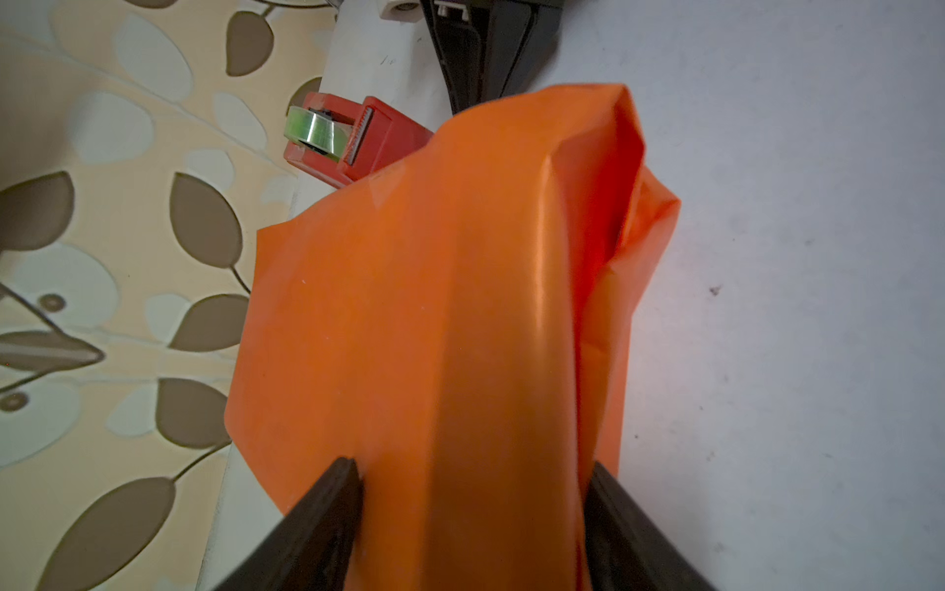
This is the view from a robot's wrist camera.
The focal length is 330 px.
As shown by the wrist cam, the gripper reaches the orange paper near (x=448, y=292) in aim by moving up.
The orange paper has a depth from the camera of 8.6 cm.
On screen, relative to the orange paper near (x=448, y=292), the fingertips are lower.
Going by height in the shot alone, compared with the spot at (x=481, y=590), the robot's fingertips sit higher.
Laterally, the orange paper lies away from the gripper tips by 0.5 cm to the left.
